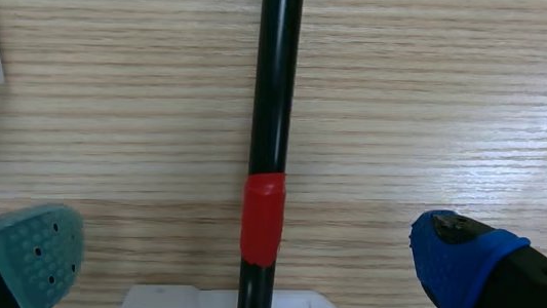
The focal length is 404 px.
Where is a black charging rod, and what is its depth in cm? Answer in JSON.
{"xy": [274, 88], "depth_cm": 11.9}
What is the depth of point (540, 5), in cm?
14.1
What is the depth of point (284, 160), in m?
0.127
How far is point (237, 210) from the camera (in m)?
0.159
